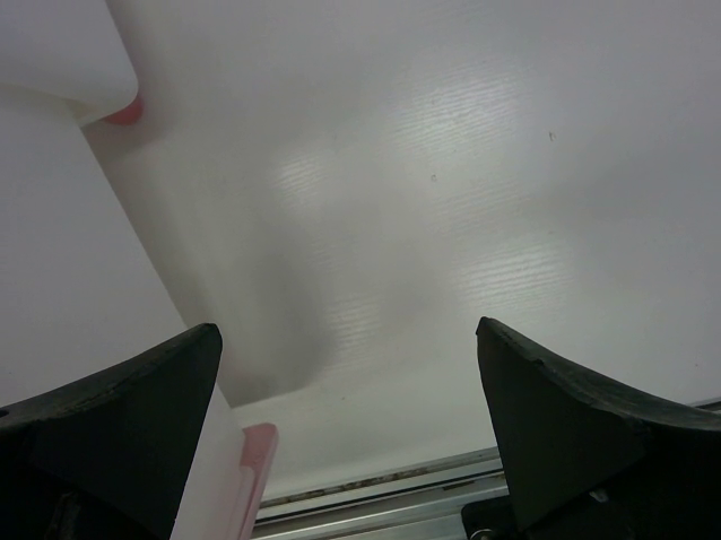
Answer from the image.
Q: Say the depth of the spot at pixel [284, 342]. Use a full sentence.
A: From the viewpoint of this photo, the spot at pixel [284, 342] is 378 mm away.
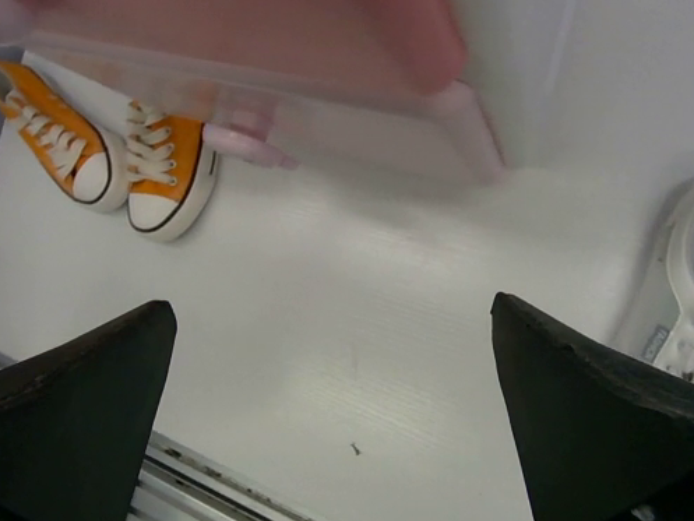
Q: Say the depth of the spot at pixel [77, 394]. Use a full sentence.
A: From the viewpoint of this photo, the spot at pixel [77, 394] is 99 mm away.
